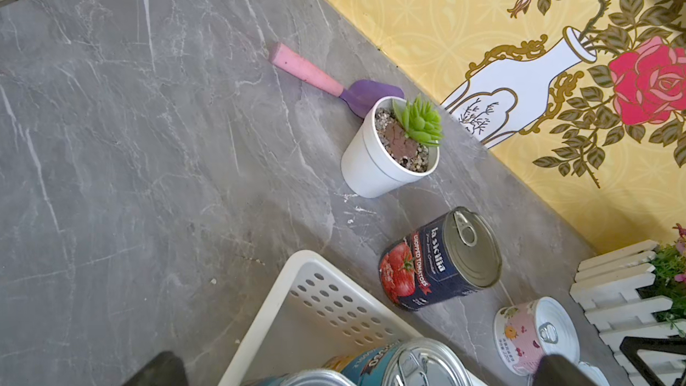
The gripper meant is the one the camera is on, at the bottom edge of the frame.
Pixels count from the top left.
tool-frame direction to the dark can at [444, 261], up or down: down
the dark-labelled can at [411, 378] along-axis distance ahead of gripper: 9.9 cm
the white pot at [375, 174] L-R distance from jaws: 2.3 cm to the right
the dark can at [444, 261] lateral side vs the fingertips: right
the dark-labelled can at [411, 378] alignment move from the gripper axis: 3.9 cm to the right, 14.4 cm down
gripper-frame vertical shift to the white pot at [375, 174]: 9.8 cm down
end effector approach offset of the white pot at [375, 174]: 28.7 cm
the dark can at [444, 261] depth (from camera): 32.8 cm
